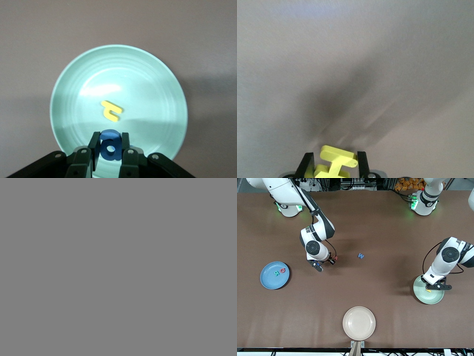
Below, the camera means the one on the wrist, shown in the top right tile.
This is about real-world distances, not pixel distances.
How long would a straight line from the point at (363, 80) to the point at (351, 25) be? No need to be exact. 5 centimetres
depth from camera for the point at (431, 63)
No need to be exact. 17 centimetres
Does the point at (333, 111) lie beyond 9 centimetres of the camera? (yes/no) yes
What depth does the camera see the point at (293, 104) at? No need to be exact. 15 centimetres
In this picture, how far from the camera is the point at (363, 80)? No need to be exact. 16 centimetres
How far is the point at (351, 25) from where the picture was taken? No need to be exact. 15 centimetres
